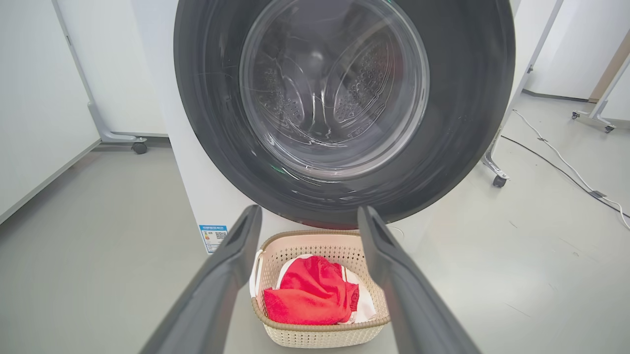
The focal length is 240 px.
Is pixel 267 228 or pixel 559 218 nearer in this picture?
pixel 267 228

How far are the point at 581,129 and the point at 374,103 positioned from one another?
2580 mm

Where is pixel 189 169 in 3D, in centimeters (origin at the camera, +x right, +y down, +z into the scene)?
(-26.2, -4.1, 49.7)

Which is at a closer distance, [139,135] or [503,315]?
[503,315]

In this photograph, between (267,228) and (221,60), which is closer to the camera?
(221,60)

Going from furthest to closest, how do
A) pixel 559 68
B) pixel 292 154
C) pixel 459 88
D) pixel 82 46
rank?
pixel 559 68 → pixel 82 46 → pixel 292 154 → pixel 459 88

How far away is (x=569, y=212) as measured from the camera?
95.1 centimetres

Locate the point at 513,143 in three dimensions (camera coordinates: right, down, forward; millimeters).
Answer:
(1269, -297, 1527)

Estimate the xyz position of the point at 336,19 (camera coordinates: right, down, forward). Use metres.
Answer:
(0.032, -0.265, 0.370)

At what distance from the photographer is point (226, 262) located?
77mm

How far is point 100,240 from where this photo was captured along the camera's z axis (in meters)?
0.691

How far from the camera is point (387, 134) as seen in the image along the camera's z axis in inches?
18.33

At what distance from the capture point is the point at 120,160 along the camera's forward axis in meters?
1.071

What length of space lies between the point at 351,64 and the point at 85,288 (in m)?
0.792

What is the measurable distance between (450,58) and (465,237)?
647 mm

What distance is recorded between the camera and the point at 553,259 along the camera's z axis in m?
0.739

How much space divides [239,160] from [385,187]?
27.7 centimetres

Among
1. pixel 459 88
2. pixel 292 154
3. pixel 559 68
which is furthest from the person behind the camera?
pixel 559 68

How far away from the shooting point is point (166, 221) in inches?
30.35

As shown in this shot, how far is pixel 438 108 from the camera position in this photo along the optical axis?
391mm

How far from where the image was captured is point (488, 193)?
1.031 m

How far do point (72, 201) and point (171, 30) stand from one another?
0.838 metres

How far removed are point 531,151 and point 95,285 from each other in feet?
6.972
